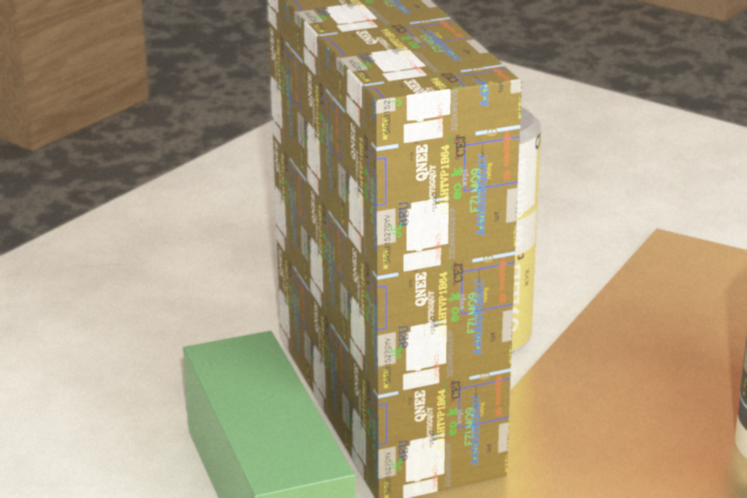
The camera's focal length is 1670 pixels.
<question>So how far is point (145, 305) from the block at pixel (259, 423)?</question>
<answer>22.3cm</answer>
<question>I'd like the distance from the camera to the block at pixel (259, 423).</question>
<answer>76.6cm</answer>
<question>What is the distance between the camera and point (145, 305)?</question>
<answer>96.9cm</answer>
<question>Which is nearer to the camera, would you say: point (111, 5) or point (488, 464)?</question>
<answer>point (488, 464)</answer>
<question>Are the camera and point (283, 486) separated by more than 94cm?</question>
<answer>no</answer>
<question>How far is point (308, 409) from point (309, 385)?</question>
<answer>11.0cm</answer>
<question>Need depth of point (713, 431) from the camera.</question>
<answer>84.8cm</answer>
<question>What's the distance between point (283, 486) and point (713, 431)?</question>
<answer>24.6cm</answer>
